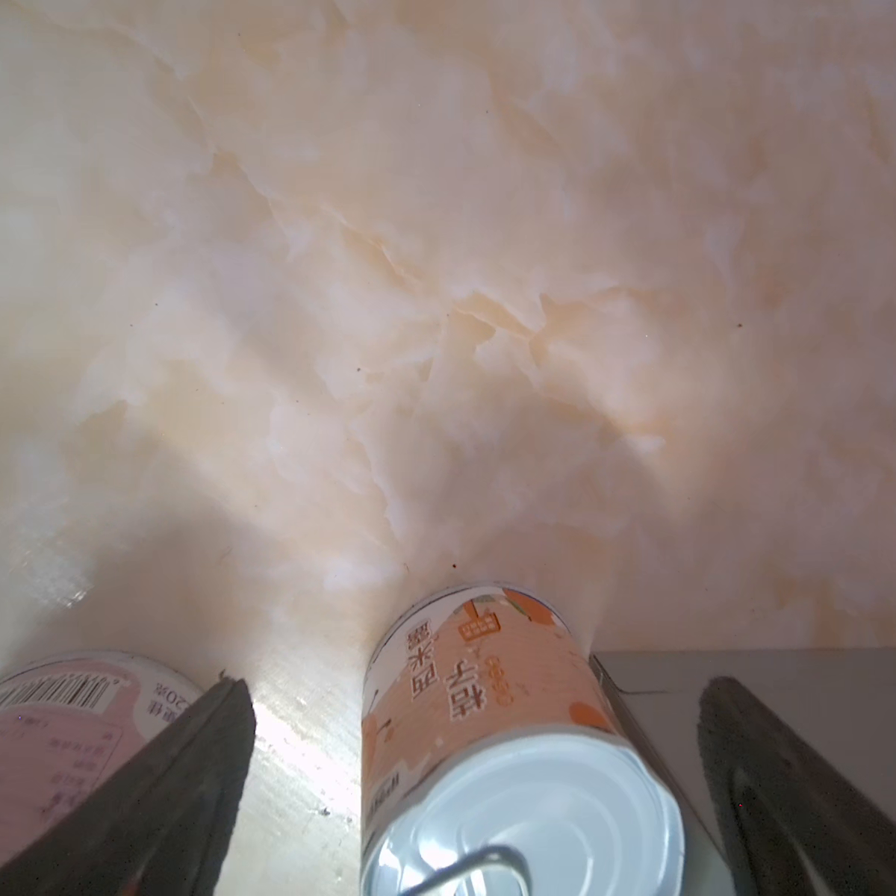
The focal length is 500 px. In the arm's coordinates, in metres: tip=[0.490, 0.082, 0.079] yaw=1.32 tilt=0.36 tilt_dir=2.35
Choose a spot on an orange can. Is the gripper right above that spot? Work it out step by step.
Orange can: pixel (491, 745)
Spot straight below the gripper: (425, 565)
Offset right in the picture ≈ 0.007 m
Offset up in the picture ≈ -0.016 m
Picture right, in the arm's axes = (cos(yaw), sin(yaw)) = (cos(1.32), sin(1.32)) = (0.248, 0.969)
Picture up, in the arm's axes = (-sin(yaw), cos(yaw)) = (-0.969, 0.248)
Move = offset right × picture right + offset up × picture up = 0.007 × (0.248, 0.969) + (-0.016) × (-0.969, 0.248) = (0.017, 0.003) m
Goal = tip + move = (0.490, 0.082) + (0.017, 0.003) = (0.507, 0.085) m
Length of the move = √(0.017² + 0.003²) = 0.017 m
Lined up (within 0.02 m)? 0.017 < 0.02, so yes
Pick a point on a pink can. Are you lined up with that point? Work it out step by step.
Pink can: pixel (42, 745)
Spot straight below the gripper: (425, 565)
Offset right in the picture ≈ -0.092 m
Offset up in the picture ≈ -0.020 m
Picture right, in the arm's axes = (cos(yaw), sin(yaw)) = (cos(1.32), sin(1.32)) = (0.248, 0.969)
Picture up, in the arm's axes = (-sin(yaw), cos(yaw)) = (-0.969, 0.248)
Move = offset right × picture right + offset up × picture up = -0.092 × (0.248, 0.969) + (-0.020) × (-0.969, 0.248) = (-0.003, -0.094) m
Goal = tip + move = (0.490, 0.082) + (-0.003, -0.094) = (0.487, -0.012) m
Length of the move = √((-0.003)² + (-0.094)²) = 0.094 m
Lined up (within 0.02 m)? 0.094 ≥ 0.02, so no
